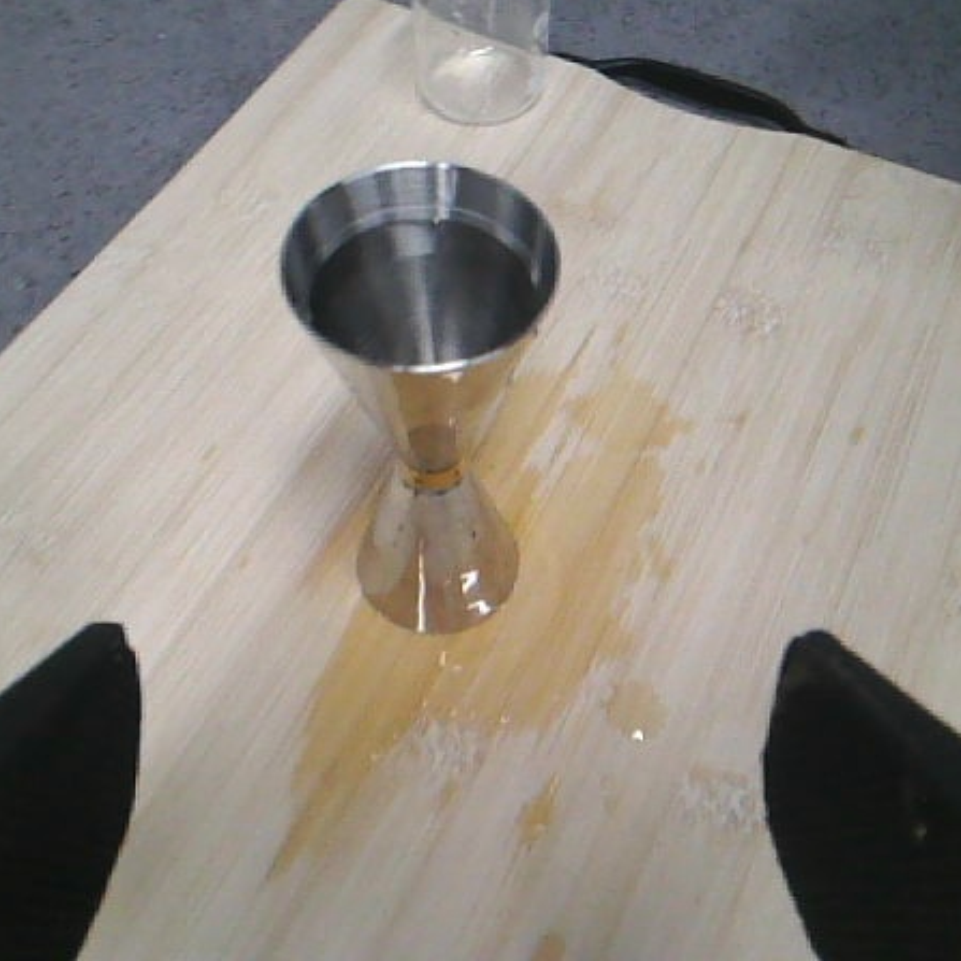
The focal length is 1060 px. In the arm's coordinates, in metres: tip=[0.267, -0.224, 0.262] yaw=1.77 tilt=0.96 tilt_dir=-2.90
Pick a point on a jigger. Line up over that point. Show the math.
Jigger: at (422, 263)
Spot straight below the gripper: (472, 911)
Gap right in the image ≈ -0.009 m
Gap up in the image ≈ 0.088 m
Image right, in the arm's axes = (cos(yaw), sin(yaw)) = (cos(1.77), sin(1.77)) = (-0.198, 0.980)
Image up, in the arm's axes = (-sin(yaw), cos(yaw)) = (-0.980, -0.198)
Move = gap right × image right + gap up × image up = -0.009 × (-0.198, 0.980) + 0.088 × (-0.980, -0.198) = (-0.084, -0.026) m
New position = tip + move = (0.267, -0.224) + (-0.084, -0.026) = (0.183, -0.250) m
Distance to move = √((-0.084)² + (-0.026)²) = 0.088 m
Lined up already (within 0.02 m)? 0.088 ≥ 0.02, so no
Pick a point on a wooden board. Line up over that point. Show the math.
Wooden board: at (779, 422)
Spot straight below the gripper: (472, 911)
Gap right in the image ≈ 0.084 m
Gap up in the image ≈ 0.125 m
Image right, in the arm's axes = (cos(yaw), sin(yaw)) = (cos(1.77), sin(1.77)) = (-0.198, 0.980)
Image up, in the arm's axes = (-sin(yaw), cos(yaw)) = (-0.980, -0.198)
Move = gap right × image right + gap up × image up = 0.084 × (-0.198, 0.980) + 0.125 × (-0.980, -0.198) = (-0.139, 0.058) m
New position = tip + move = (0.267, -0.224) + (-0.139, 0.058) = (0.128, -0.166) m
Distance to move = √((-0.139)² + 0.058²) = 0.151 m
Lined up already (within 0.02 m)? 0.151 ≥ 0.02, so no
